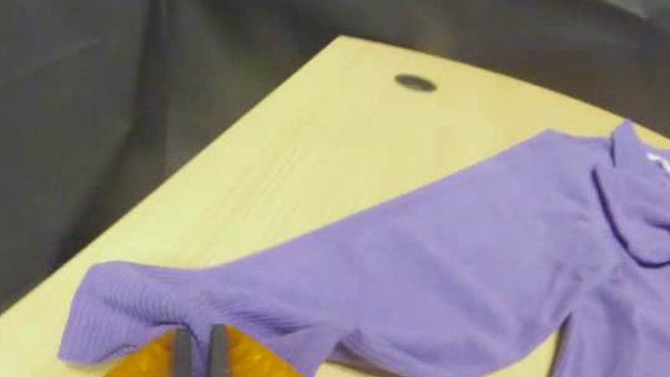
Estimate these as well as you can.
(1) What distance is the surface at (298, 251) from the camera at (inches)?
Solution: 9.3
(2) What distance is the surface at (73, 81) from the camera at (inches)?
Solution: 23.9
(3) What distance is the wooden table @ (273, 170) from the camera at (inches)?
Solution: 13.2
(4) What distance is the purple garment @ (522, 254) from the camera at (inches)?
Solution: 10.6
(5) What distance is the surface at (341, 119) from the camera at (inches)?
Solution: 16.9
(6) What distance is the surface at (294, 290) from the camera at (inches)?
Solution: 8.3
